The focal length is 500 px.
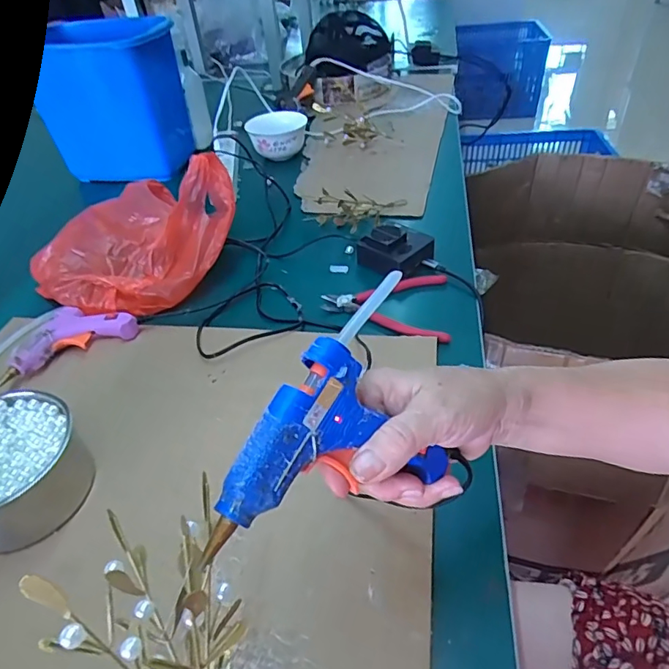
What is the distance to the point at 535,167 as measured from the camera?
2.998 feet

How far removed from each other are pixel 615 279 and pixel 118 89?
0.987 meters

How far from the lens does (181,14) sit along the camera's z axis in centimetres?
152.4

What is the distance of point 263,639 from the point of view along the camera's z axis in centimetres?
33.4

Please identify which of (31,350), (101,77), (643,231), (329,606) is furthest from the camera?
(643,231)

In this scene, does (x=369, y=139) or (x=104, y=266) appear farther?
(x=369, y=139)

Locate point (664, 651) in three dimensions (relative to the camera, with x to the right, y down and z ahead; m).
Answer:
(0.260, 0.250, 0.393)

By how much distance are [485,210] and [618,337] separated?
1.241 feet

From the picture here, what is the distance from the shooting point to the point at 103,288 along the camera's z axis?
604 millimetres

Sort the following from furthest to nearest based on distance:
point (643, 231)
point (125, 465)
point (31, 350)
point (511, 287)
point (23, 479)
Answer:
1. point (511, 287)
2. point (643, 231)
3. point (31, 350)
4. point (125, 465)
5. point (23, 479)

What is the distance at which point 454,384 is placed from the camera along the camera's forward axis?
281 mm

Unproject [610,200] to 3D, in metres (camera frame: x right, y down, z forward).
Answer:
(0.518, -0.251, 0.938)

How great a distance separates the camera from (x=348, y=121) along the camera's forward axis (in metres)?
0.960

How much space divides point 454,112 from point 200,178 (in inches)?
26.59

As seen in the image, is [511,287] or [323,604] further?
[511,287]

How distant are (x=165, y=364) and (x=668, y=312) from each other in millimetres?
933

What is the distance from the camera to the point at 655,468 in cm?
36.0

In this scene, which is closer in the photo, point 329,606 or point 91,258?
point 329,606

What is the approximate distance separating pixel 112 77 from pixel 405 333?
26.33 inches

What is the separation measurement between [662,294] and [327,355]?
0.955m

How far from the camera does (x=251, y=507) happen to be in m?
0.233

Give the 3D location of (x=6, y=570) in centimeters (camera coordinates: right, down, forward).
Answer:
(-25.8, 18.6, 39.2)

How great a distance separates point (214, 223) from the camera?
0.634 meters
